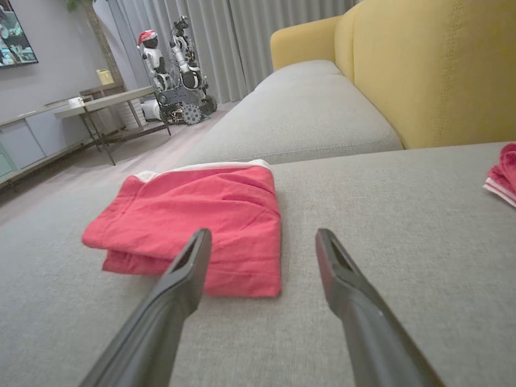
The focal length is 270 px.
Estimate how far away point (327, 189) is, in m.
0.31
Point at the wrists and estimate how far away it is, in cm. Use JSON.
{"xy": [163, 333], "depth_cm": 6.7}
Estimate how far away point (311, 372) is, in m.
0.15
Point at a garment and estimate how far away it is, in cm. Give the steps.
Pixel: (200, 215)
Edges: (86, 228), (280, 228)
Apparent size = 280 − 86 = 194 px
True size ≈ 16.6 cm
Distance = focal length × true size ÷ apparent size = 270 × 16.6 ÷ 194 = 23.1 cm
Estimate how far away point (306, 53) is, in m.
2.44
